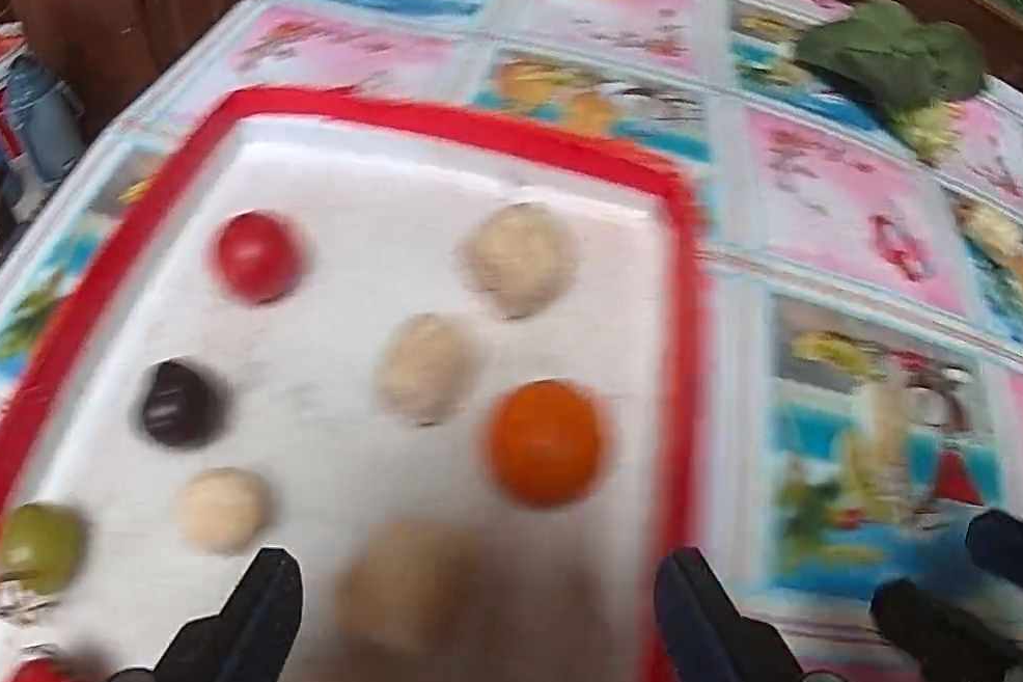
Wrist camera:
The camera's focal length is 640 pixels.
- After releasing the orange at pixel column 545, row 442, which way in the camera image should the wrist move to get to the green fruit at pixel column 44, row 540, right or left?
- Left
- If a robot mixed up left and right and fetched what it thought was the left one of the orange at pixel column 545, row 442 and the green fruit at pixel column 44, row 540 in this image, which would it bring, the green fruit at pixel column 44, row 540 or the orange at pixel column 545, row 442?
- The orange
